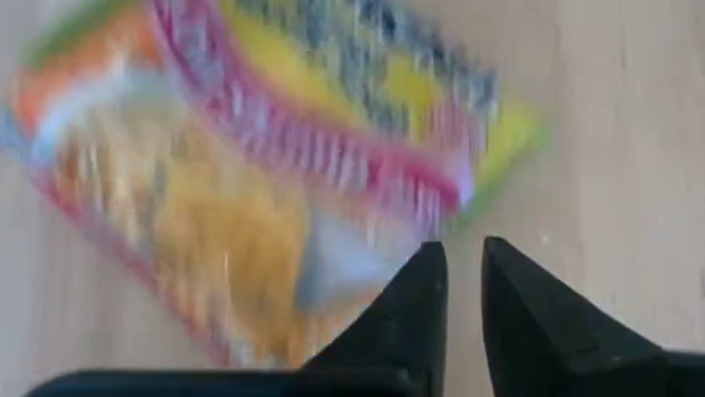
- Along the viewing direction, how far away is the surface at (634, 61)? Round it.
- 16 cm
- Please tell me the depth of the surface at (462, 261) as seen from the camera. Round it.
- 16 cm
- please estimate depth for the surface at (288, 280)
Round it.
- 14 cm
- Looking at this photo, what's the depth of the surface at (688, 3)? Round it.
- 17 cm
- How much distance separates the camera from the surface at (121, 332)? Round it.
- 16 cm
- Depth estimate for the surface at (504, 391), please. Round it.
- 8 cm
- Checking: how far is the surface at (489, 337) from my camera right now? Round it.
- 9 cm
